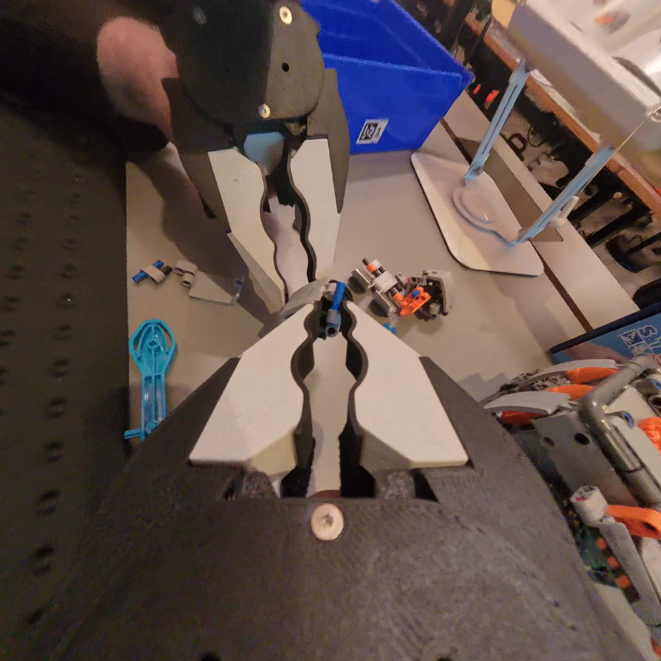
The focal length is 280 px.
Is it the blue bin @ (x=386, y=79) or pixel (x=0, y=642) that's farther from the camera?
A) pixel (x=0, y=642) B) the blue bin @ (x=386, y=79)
B) the blue bin @ (x=386, y=79)

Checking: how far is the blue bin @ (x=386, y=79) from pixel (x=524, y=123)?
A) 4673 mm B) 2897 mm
B) 2897 mm

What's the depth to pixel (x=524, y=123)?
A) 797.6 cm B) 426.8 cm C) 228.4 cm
C) 228.4 cm

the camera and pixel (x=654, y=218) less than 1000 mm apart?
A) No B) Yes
A) No

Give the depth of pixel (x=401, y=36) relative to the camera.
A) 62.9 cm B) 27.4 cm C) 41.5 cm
C) 41.5 cm

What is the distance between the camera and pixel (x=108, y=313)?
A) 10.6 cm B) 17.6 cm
B) 17.6 cm

